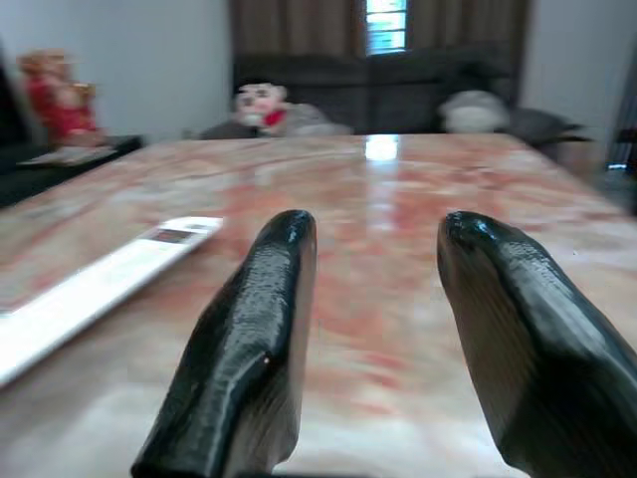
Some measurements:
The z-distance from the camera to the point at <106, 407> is 258 millimetres.
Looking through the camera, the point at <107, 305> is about 309 millimetres away.
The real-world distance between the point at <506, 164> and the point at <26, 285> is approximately 724 millimetres.
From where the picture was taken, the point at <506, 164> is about 721 millimetres away.
